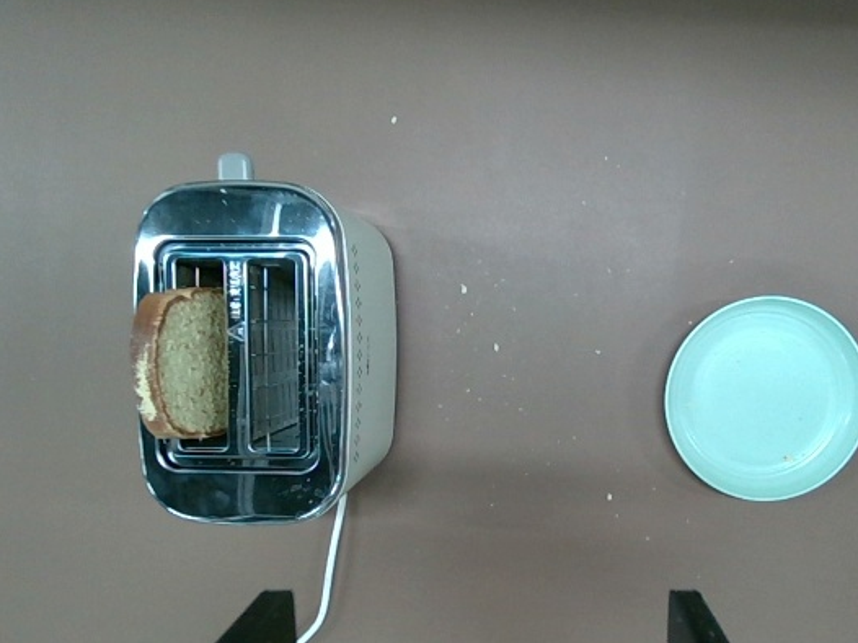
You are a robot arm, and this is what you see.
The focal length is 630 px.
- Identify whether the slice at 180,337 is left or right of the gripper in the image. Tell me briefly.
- Left, as far as I can tell.
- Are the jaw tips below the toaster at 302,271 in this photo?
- Yes.
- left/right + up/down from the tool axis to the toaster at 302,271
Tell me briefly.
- That's 5.7 inches to the left and 4.0 inches up.
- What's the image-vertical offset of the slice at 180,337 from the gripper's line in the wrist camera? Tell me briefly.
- Jog 2.3 inches up.
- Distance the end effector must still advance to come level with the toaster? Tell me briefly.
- 11.4 inches or so.
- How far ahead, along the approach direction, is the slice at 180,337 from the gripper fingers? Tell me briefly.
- Around 10.4 inches to go.
